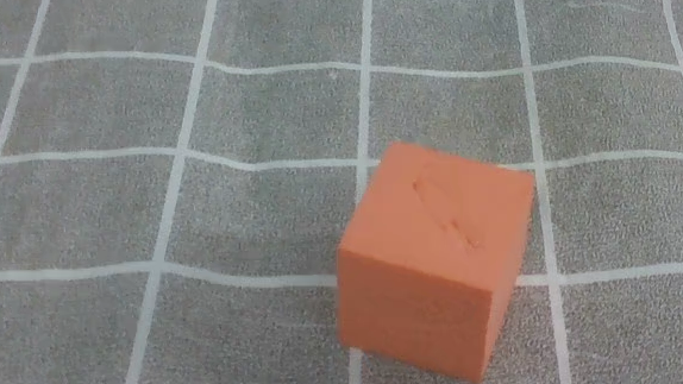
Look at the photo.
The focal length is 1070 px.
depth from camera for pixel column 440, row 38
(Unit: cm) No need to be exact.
about 32 centimeters
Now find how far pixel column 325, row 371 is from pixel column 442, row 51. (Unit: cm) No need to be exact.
about 12 centimeters
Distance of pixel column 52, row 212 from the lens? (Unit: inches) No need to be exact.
about 11 inches
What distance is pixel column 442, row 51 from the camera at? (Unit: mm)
about 317 millimeters
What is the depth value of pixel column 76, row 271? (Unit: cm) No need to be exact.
about 26 centimeters
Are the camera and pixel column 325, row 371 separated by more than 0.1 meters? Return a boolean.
true
